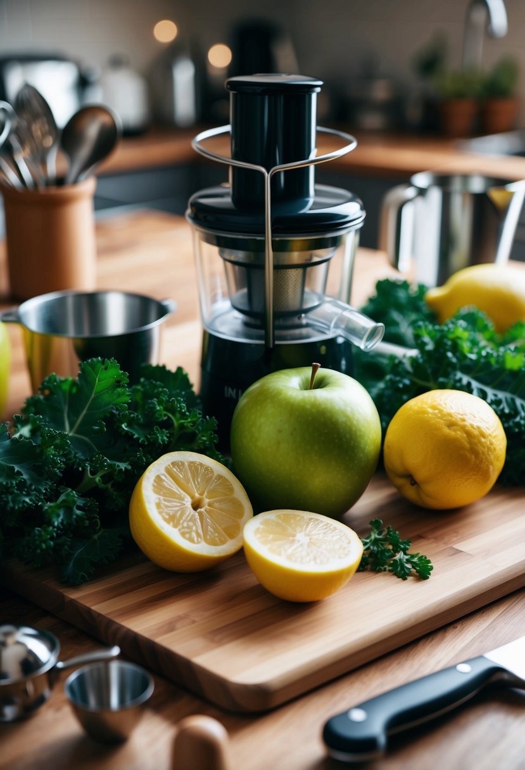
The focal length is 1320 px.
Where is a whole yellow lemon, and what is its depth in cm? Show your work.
Position in the image: (444, 448)
Endpoints: (389, 477), (499, 422)
Size in the image = sqrt((499 - 389)^2 + (477 - 422)^2) = 123 px
Physical size: about 7.2 cm
Depth = focal length * physical size / size in the image = 1320 * 7.2 / 123 = 77.3 cm
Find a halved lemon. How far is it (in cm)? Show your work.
Position in the image: (188, 512)
Endpoints: (137, 483), (242, 542)
Size in the image = sqrt((242 - 137)^2 + (542 - 483)^2) = 120 px
Physical size: about 6.6 cm
Depth = focal length * physical size / size in the image = 1320 * 6.6 / 120 = 72.6 cm
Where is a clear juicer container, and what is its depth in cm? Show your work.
Position in the image: (292, 289)
Endpoints: (197, 271), (382, 324)
Size in the image = sqrt((382 - 197)^2 + (324 - 271)^2) = 192 px
Physical size: about 12.1 cm
Depth = focal length * physical size / size in the image = 1320 * 12.1 / 192 = 83.2 cm
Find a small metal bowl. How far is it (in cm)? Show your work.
Position in the image: (108, 698)
Endpoints: (76, 717), (149, 674)
Size in the image = sqrt((149 - 76)^2 + (717 - 674)^2) = 85 px
Physical size: about 3.9 cm
Depth = focal length * physical size / size in the image = 1320 * 3.9 / 85 = 60.6 cm
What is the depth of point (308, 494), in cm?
74.7
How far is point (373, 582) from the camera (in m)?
0.715
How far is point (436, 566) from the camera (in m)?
0.733
